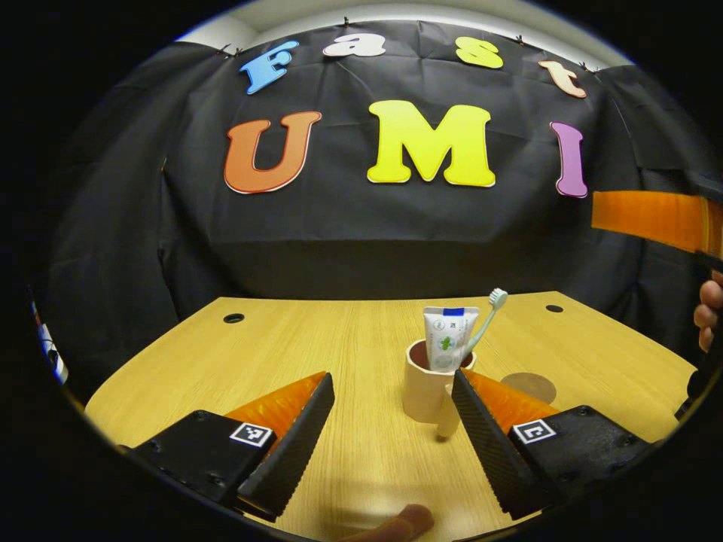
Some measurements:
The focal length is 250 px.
Q1. How far is the wooden desktop seen at [337, 339] from the cup seen at [429, 388]?
(A) 15.0 inches (B) 9.7 inches
A1. (B) 9.7 inches

Q2. How far do you reckon the coaster seen at [529, 386] is from the toothpaste seen at [449, 339]?
(A) 8.1 inches (B) 2.5 inches (C) 14.6 inches (D) 4.5 inches
A2. (A) 8.1 inches

Q3. the wooden desktop seen at [337, 339] or the toothpaste seen at [449, 339] nearer to camera
(A) the wooden desktop (B) the toothpaste
A3. (B) the toothpaste

Q4. The cup seen at [429, 388] is how far from the camera?
(A) 1.7 inches (B) 3.6 inches (C) 7.7 inches
A4. (C) 7.7 inches

Q5. Distance from the surface at [491, 184] to the surface at [285, 156]?
(A) 59.8 inches (B) 12.7 inches (C) 35.7 inches (D) 21.3 inches
A5. (D) 21.3 inches

